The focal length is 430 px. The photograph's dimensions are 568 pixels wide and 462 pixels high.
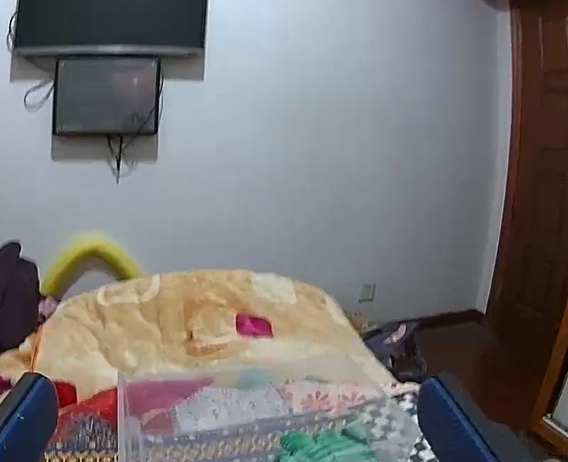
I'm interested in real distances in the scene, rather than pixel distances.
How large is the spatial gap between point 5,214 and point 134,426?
141.0 centimetres

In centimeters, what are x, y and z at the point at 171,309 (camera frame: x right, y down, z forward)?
(-24.6, 17.3, 92.0)

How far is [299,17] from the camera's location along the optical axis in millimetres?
1727

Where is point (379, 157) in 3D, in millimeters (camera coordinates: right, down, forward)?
(457, -349, 2012)

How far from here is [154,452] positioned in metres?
0.385

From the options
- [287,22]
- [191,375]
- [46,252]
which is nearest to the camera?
[191,375]

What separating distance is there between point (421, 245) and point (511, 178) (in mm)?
711

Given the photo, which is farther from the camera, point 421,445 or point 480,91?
point 480,91

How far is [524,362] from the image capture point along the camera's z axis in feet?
6.463

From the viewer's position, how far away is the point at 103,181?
1.566 metres

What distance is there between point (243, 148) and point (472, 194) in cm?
136.3

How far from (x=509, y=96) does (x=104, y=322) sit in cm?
241.4

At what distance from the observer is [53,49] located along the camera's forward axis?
1322 mm

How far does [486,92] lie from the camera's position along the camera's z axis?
221.8cm

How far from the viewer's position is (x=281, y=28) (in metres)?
1.707

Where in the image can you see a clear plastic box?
(238, 432)

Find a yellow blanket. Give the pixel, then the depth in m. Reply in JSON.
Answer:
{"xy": [196, 319], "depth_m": 0.912}

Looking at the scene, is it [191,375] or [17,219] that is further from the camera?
[17,219]

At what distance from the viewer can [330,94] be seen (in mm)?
1850
